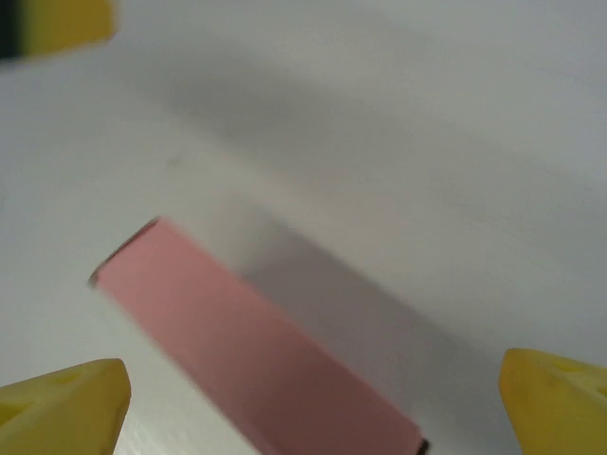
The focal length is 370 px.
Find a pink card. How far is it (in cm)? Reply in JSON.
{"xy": [291, 398], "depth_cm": 13.1}
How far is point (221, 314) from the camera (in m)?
0.147
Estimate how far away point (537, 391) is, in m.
0.080
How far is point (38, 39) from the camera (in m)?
0.160
